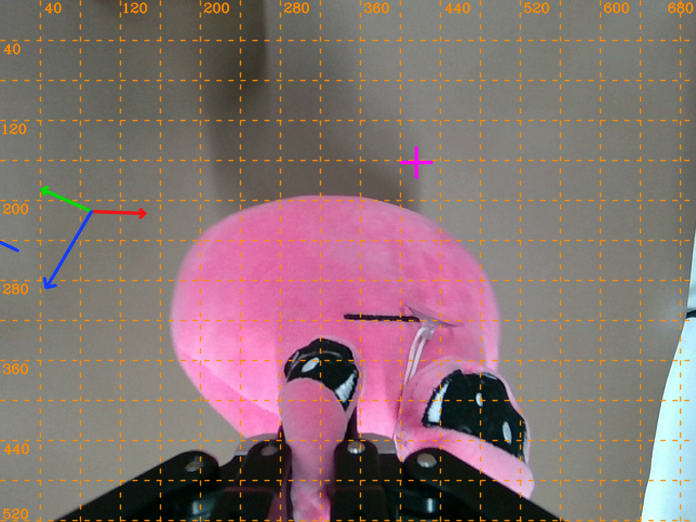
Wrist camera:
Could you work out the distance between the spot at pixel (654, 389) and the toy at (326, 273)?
Just about 0.506 m.
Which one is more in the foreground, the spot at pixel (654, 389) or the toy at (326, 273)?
The toy at (326, 273) is nearer.
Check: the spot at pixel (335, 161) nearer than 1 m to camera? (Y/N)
Y
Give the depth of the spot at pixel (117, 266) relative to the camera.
Depth: 0.453 m.
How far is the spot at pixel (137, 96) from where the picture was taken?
Close to 0.412 m.
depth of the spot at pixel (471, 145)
Close to 0.429 m.
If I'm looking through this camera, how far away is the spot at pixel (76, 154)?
Maybe 0.424 m.
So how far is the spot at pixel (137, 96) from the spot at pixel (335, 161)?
roughly 0.205 m
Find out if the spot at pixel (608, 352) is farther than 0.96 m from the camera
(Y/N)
N
